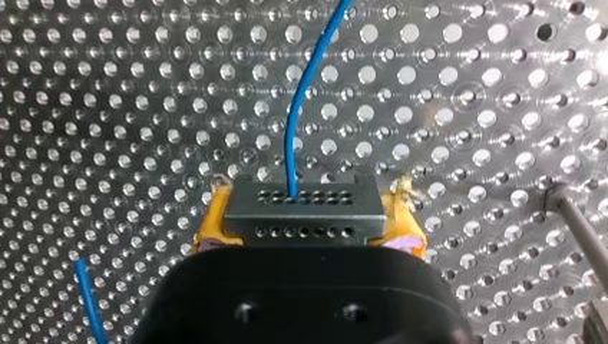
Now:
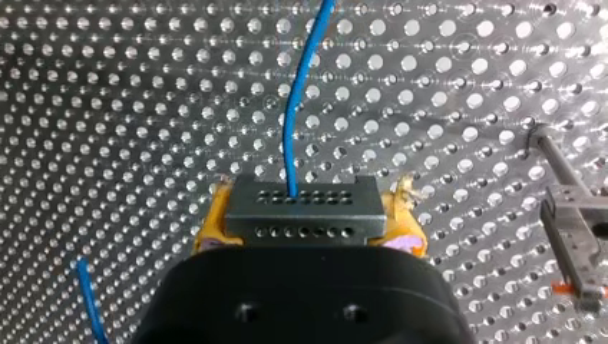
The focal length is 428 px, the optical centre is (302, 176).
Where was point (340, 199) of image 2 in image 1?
on the gripper
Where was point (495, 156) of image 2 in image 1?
[507, 219]
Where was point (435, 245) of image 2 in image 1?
hidden
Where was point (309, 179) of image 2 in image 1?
hidden
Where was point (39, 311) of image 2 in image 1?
out of view
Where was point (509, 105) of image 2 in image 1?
[522, 160]
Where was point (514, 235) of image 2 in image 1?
[530, 307]
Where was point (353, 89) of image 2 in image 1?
[340, 142]
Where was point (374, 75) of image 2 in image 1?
[365, 127]
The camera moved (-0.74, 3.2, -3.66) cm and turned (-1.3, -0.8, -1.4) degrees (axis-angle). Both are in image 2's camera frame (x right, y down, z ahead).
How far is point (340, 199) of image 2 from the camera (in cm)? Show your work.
Same point in image 1: it moves with the camera, so can't triangulate
Depth by eye ≈ 12.7 cm
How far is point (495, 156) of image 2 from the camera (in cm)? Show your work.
Same point in image 1: (507, 219)
Lens distortion: small
Without the rotation = (507, 219) rotated by (1.3, 0.8, 1.4) degrees = (513, 215)
Shift in y = 215 − 156 = 59 px
Pixels from centre = 215 − 176 = 39 px
Depth = (focal length × move down − pixels from centre × move ahead) ÷ shift = (428 × 3.2 − 39 × (-3.66)) ÷ 59 = (1369.6 − (-142.74)) ÷ 59 = 1512.34 ÷ 59 = 25.6 cm
